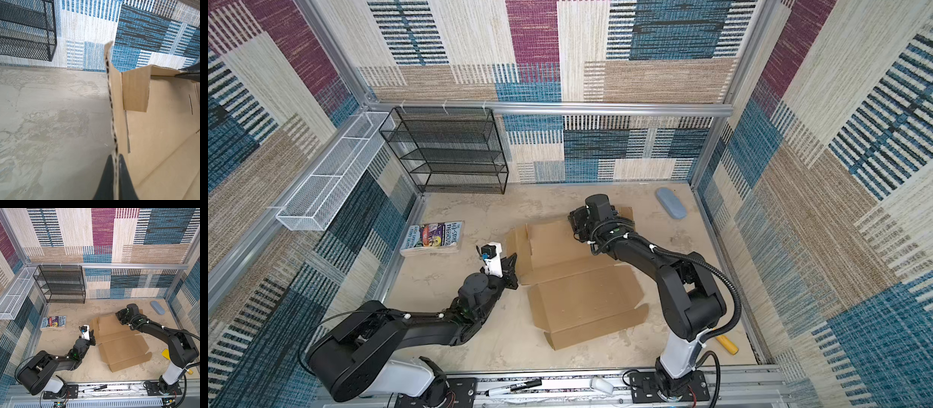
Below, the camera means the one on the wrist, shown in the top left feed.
### How far does the hand have to reach forward to get level with the paper box at (x=166, y=131)? Use m. Leave out the unit.
0.091

### Left or right of the claw is the paper box at (x=166, y=131)?
right

